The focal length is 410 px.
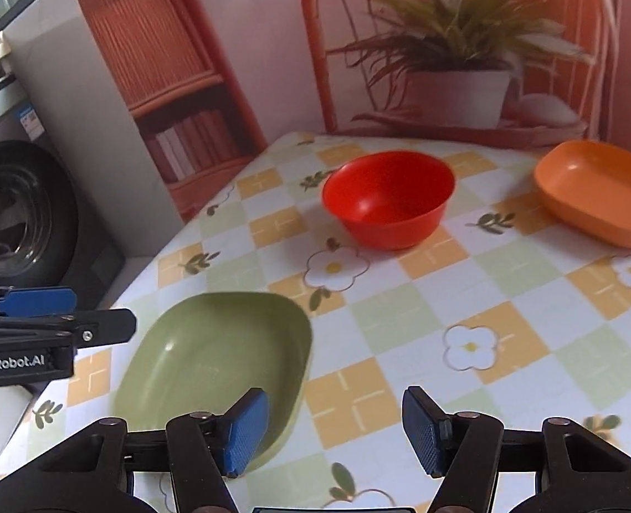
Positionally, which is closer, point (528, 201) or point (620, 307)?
point (620, 307)

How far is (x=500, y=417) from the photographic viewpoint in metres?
0.23

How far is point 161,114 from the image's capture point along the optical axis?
659 millimetres

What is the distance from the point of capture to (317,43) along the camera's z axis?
52.9 cm

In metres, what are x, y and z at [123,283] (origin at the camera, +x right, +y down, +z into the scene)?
(-0.701, 0.085, 1.400)

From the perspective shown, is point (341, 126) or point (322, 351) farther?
point (341, 126)

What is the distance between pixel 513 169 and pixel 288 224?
257 millimetres

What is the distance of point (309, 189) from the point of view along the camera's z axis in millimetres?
481

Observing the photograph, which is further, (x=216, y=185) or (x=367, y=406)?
(x=216, y=185)

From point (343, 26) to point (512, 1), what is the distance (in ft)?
0.74

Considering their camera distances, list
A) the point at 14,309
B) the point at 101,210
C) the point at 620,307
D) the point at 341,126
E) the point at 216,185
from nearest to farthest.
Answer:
the point at 14,309 → the point at 620,307 → the point at 341,126 → the point at 216,185 → the point at 101,210

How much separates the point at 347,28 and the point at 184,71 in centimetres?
27.3

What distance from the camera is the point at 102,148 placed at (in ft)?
3.94

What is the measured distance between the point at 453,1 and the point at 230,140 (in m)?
0.44

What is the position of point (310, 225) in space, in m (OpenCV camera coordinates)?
(-0.005, -0.032, 0.427)

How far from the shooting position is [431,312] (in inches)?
12.00

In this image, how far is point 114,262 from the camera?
145.7 cm

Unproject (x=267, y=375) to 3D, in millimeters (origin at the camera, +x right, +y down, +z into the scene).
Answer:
(-36, 88, 299)

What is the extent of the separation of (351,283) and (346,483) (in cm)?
17.0

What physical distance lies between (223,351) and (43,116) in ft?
4.25

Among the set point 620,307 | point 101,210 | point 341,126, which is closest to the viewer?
point 620,307

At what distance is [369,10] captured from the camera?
0.47 meters

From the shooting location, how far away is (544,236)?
1.090 feet
